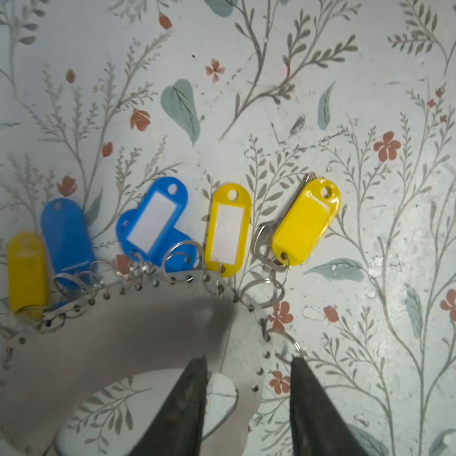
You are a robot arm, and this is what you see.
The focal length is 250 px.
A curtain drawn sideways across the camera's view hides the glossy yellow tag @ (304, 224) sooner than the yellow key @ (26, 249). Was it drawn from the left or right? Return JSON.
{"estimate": "right"}
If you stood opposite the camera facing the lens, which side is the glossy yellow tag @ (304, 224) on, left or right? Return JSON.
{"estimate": "left"}
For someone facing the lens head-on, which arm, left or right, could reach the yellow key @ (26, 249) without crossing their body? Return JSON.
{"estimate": "right"}
